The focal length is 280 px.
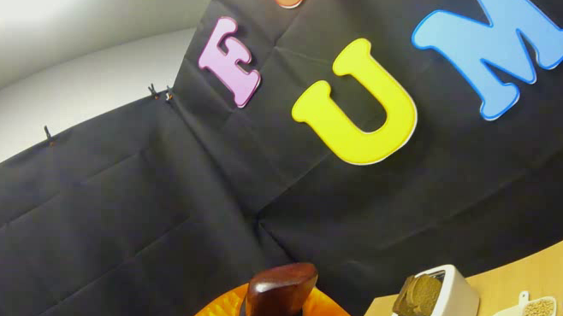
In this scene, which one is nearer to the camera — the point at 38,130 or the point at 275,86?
the point at 275,86

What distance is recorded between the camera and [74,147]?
90.5 centimetres

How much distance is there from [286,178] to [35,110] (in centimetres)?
209.2

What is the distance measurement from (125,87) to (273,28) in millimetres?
1833

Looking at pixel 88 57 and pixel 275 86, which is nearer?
pixel 275 86

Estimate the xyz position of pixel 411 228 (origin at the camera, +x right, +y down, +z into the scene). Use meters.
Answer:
(0.363, 0.219, 0.680)

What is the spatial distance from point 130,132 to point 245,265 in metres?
0.802

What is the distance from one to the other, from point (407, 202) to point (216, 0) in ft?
3.288

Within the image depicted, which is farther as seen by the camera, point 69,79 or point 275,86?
point 69,79

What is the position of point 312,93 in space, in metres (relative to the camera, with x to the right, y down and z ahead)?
(0.089, -0.206, 0.751)

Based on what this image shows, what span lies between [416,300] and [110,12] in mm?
2595

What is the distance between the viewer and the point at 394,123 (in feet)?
2.051

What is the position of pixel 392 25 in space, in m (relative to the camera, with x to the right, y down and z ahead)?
(0.266, -0.358, 0.542)

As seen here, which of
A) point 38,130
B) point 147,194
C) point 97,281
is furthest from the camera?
point 38,130

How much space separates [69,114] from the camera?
1685mm

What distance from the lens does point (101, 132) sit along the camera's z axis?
3.308 ft

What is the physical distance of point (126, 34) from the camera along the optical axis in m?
1.971

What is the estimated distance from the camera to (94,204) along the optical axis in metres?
0.846

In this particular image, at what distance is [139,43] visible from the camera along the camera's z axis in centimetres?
216.7

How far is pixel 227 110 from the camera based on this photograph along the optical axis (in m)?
0.955

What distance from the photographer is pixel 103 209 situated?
0.856 metres

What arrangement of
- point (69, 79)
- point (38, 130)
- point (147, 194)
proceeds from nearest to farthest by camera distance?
1. point (147, 194)
2. point (38, 130)
3. point (69, 79)

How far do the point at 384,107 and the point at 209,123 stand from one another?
25.97 inches
